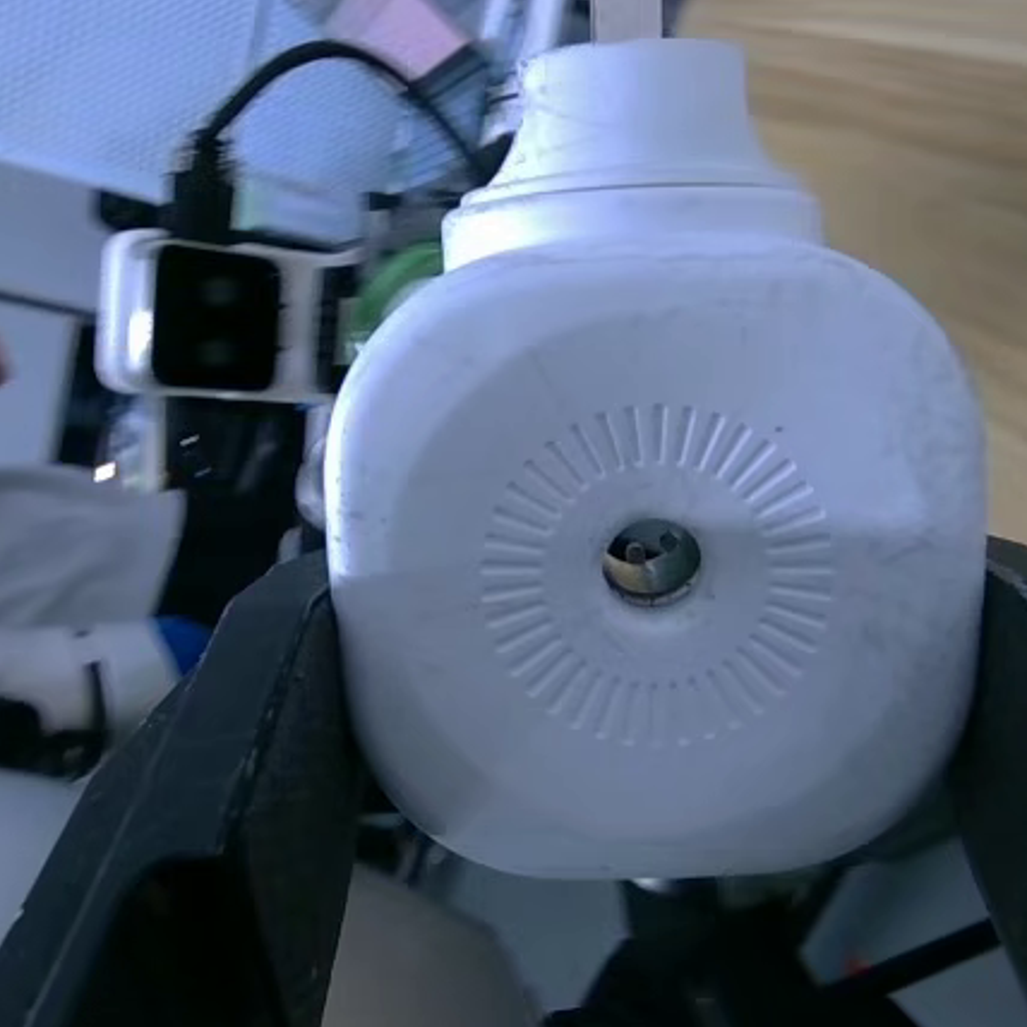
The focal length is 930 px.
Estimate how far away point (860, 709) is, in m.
0.081
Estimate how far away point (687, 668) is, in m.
0.081
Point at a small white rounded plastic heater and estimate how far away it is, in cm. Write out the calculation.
Position in the image: (653, 461)
Edge pixels: (656, 41), (656, 874)
Size in pixels = 874 - 41 = 833 px
True size: about 7.5 cm
Distance from the camera = focal length * true size / size in pixels = 930 * 7.5 / 833 = 8.4 cm
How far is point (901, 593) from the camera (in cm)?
7.8
